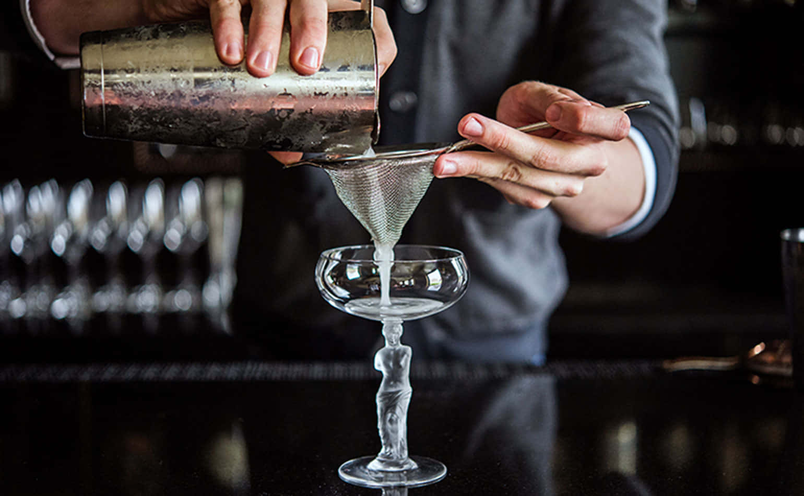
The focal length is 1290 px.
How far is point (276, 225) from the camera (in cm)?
118.4
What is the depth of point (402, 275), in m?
0.782
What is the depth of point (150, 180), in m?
1.804
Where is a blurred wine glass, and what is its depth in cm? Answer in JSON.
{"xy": [74, 256], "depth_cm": 171.9}
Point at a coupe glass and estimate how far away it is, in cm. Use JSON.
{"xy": [407, 300], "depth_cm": 78.5}
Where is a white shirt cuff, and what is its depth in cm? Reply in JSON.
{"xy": [648, 185], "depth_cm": 101.8}
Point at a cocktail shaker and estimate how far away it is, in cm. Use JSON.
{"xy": [230, 95], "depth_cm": 74.8}
